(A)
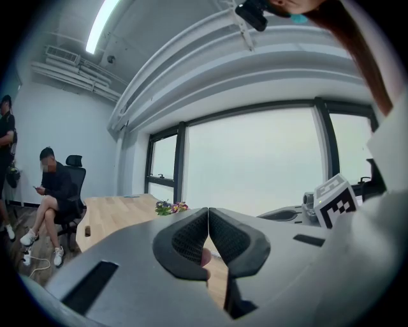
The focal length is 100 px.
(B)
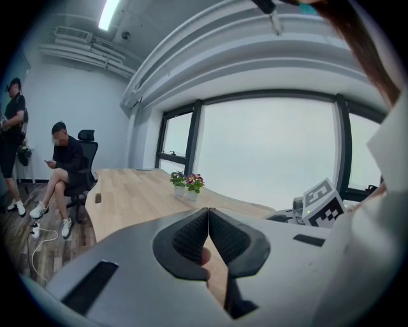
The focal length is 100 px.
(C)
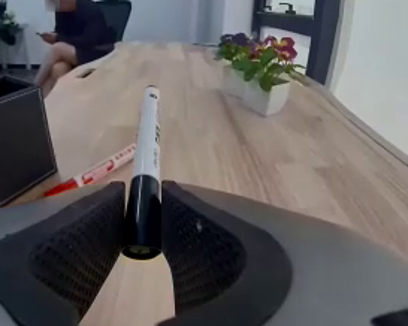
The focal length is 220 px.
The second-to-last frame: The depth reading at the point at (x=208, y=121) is 123.4 cm.
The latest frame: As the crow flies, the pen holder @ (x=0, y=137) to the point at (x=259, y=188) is 28.8 cm.
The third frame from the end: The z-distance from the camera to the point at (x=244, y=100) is 82.5 cm.
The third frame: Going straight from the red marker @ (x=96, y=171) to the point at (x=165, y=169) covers 8.7 cm.
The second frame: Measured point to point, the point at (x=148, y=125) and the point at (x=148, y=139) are 27.3 cm apart.
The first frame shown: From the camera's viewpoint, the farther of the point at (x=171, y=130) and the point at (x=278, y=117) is the point at (x=171, y=130).
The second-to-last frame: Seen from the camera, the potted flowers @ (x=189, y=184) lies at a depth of 50.1 cm.
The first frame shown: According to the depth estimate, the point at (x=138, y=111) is 143.6 cm from the camera.
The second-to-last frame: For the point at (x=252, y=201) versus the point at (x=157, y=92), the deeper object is the point at (x=157, y=92).
